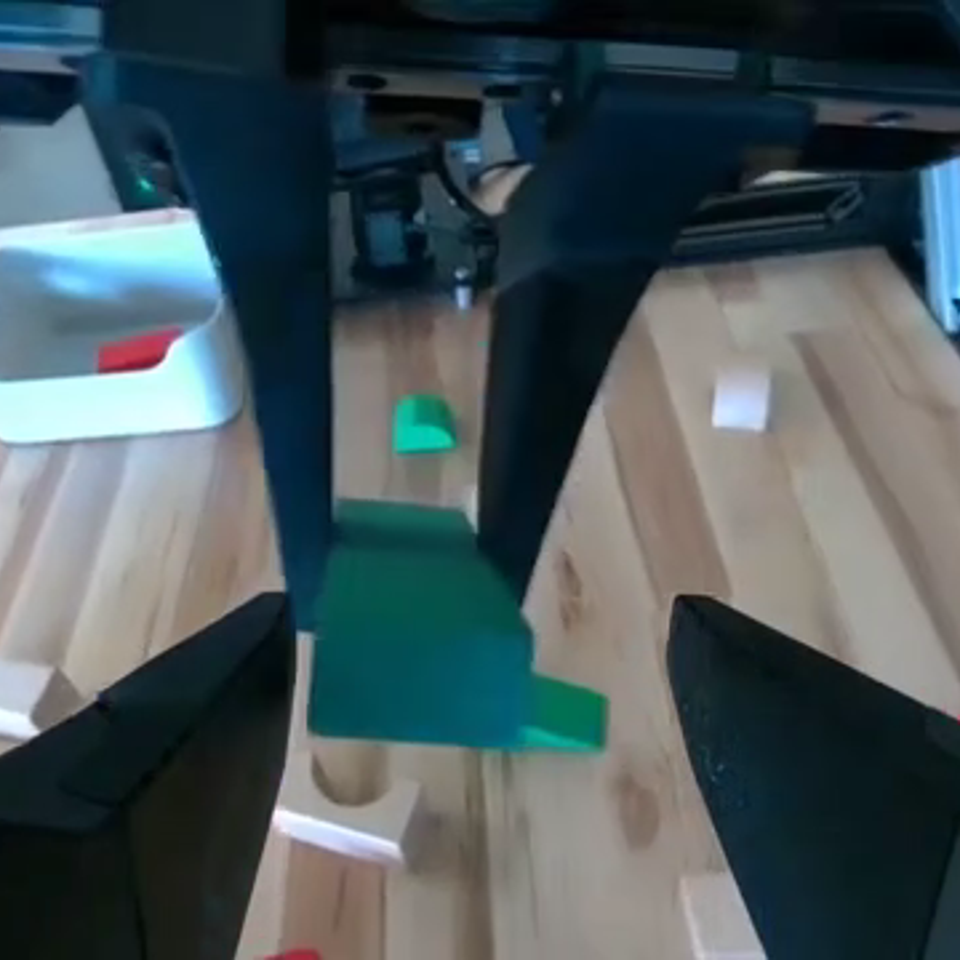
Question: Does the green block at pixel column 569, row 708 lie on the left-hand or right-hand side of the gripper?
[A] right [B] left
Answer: [A] right

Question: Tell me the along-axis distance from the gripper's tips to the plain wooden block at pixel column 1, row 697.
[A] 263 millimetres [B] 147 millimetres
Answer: [A] 263 millimetres

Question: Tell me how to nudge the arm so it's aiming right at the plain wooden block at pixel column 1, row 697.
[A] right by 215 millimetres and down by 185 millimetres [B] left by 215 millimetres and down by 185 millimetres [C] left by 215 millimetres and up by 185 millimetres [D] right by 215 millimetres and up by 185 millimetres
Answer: [B] left by 215 millimetres and down by 185 millimetres

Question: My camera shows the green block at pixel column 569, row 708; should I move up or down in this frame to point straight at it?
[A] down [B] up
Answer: [A] down

